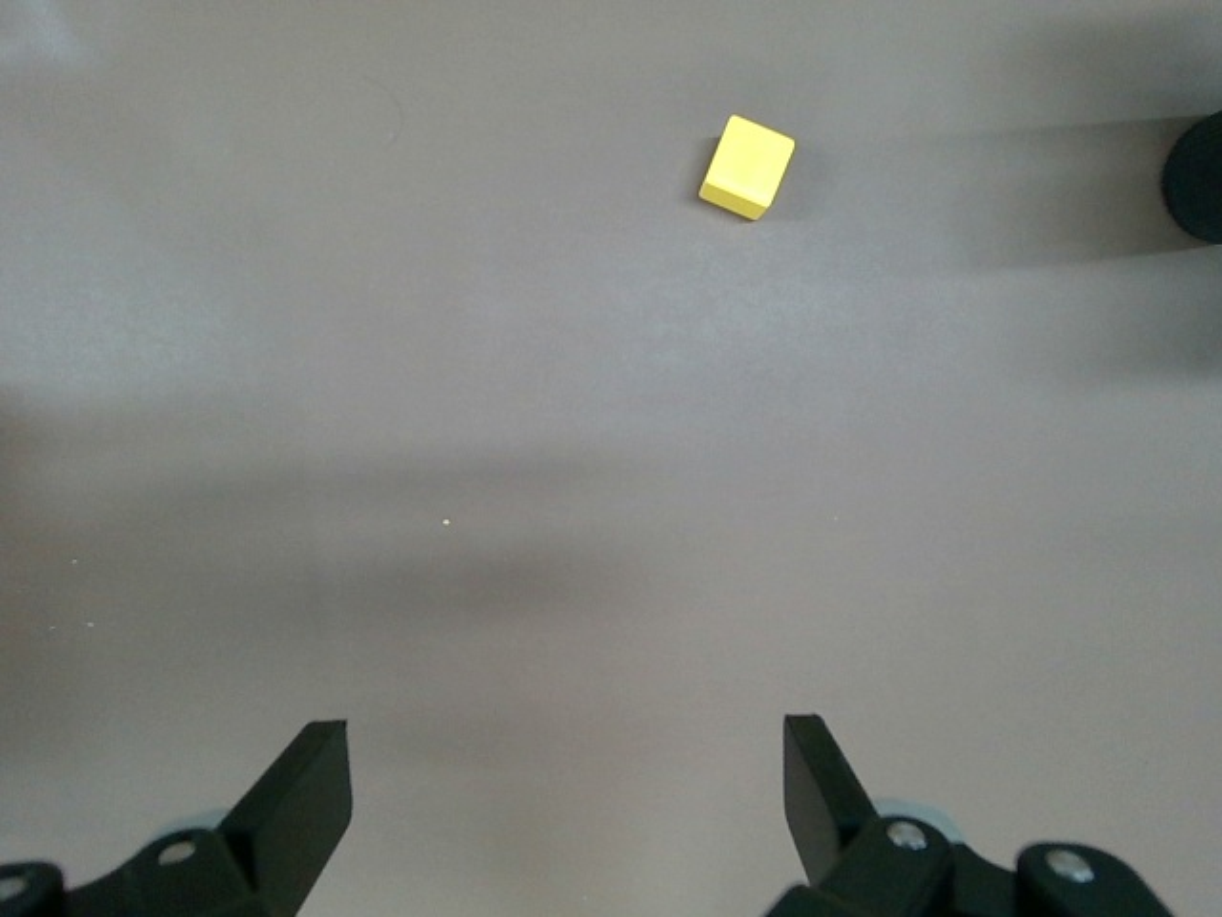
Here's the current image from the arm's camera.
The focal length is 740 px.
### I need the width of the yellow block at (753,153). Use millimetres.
48

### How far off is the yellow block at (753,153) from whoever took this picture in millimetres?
517

